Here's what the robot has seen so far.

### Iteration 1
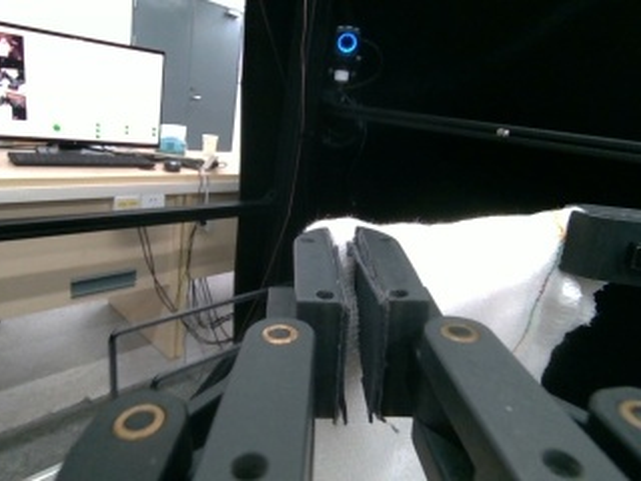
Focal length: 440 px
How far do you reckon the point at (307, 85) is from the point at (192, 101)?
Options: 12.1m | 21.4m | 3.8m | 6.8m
3.8m
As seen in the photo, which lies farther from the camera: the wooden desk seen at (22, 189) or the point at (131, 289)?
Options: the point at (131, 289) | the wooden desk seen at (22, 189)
the point at (131, 289)

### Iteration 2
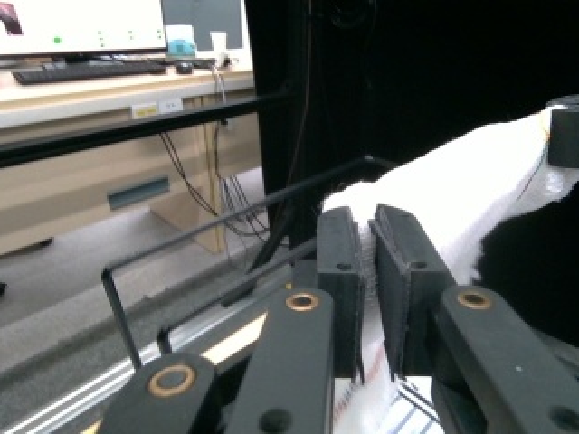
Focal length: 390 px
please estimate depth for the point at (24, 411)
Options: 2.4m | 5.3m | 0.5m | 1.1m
1.1m
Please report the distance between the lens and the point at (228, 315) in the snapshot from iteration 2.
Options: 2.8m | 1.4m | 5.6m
1.4m
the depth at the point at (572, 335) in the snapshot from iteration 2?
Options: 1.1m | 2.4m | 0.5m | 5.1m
1.1m
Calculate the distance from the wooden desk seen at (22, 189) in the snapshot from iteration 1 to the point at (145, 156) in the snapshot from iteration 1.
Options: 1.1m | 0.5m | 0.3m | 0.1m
0.5m
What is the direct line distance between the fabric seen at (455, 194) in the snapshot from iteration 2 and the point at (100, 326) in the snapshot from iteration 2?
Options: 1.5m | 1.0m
1.5m
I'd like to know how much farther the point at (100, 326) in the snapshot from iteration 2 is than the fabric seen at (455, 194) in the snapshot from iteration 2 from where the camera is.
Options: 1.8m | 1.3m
1.3m
